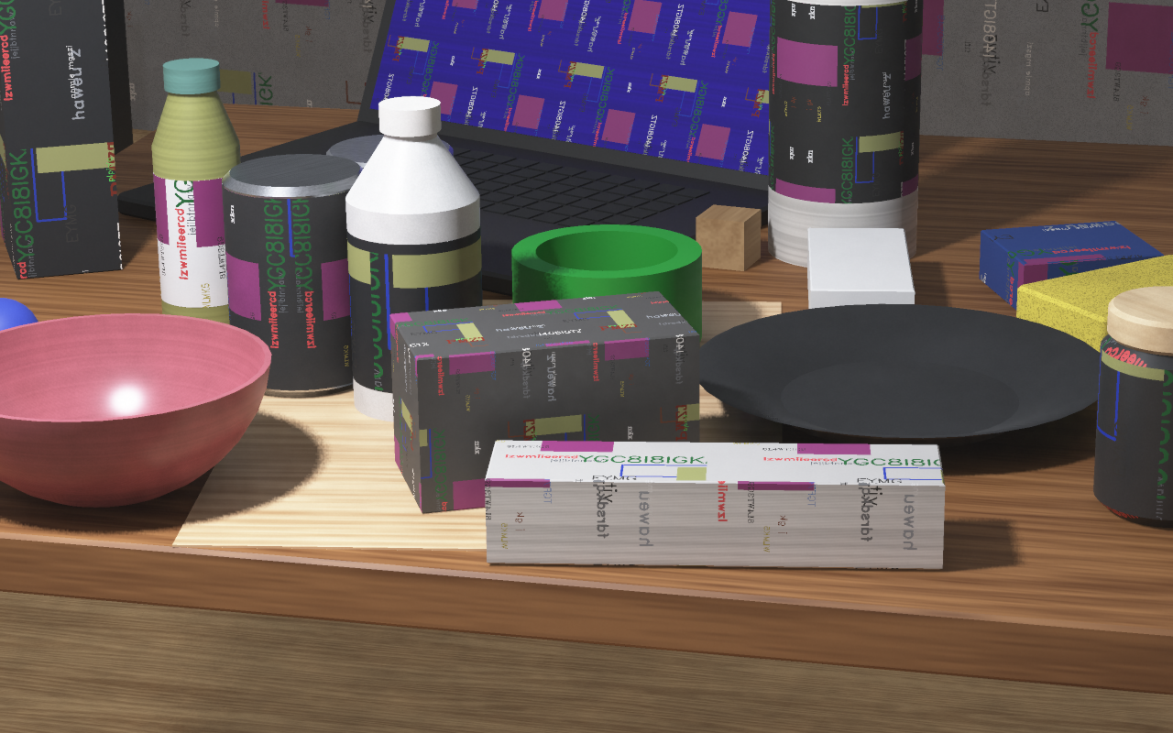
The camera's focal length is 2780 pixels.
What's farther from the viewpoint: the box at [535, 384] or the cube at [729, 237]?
the cube
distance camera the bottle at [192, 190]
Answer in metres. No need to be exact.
1.5 m
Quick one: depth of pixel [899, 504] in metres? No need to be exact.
1.2 m
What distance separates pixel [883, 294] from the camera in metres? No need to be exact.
1.5 m
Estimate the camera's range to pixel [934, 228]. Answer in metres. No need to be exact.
1.7 m
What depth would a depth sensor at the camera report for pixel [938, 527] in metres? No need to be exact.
1.2 m
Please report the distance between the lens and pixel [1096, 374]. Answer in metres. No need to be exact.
1.4 m
